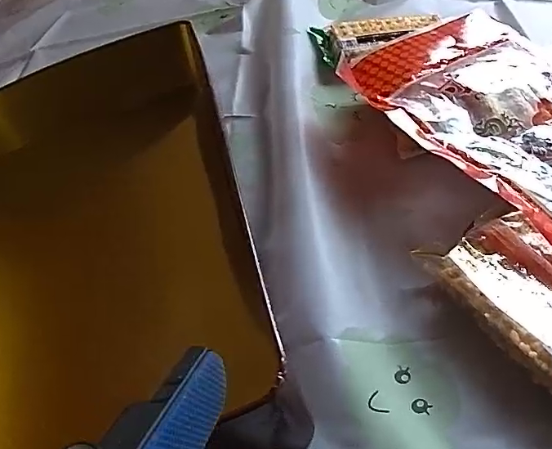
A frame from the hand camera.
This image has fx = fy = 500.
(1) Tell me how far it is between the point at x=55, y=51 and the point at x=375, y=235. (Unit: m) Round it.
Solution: ~0.39 m
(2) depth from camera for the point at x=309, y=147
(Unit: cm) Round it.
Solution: ~28 cm
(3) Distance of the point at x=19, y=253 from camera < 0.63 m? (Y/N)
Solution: Y
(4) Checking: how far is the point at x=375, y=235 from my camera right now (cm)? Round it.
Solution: ~24 cm
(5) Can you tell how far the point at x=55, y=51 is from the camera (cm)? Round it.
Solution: ~46 cm
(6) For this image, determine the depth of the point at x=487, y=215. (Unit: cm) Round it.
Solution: ~23 cm
